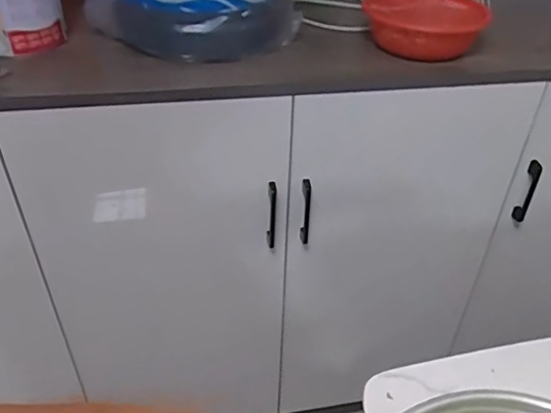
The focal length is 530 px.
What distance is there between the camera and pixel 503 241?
0.940 metres

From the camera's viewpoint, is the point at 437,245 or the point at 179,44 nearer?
the point at 179,44

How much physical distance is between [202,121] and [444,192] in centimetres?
40.7

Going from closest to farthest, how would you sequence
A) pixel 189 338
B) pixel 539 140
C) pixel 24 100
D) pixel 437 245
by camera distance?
pixel 24 100
pixel 539 140
pixel 437 245
pixel 189 338

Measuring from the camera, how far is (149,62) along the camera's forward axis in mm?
723

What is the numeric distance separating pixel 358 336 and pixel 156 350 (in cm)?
38.6

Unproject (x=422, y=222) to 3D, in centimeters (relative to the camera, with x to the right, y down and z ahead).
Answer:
(24.6, 2.6, 87.8)

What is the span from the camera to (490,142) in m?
0.806

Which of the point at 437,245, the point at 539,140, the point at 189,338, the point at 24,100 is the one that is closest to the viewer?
the point at 24,100

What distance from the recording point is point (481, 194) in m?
0.868

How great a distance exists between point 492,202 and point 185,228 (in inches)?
20.34

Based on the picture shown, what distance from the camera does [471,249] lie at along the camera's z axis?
0.938 metres

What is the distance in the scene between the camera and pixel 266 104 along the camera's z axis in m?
0.698

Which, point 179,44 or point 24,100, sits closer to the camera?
point 24,100

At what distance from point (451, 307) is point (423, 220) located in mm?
229

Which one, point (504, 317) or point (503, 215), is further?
point (504, 317)

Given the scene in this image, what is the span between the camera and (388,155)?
77.8 centimetres

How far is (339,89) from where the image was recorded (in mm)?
714

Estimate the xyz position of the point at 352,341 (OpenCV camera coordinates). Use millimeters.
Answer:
(150, 261, 1022)

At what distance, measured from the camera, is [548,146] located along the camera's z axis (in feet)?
2.748

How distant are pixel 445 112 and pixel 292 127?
22.6 cm

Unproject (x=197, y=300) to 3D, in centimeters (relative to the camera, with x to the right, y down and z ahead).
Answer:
(-14.3, 17.3, 97.5)

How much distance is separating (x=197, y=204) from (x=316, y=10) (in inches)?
16.78
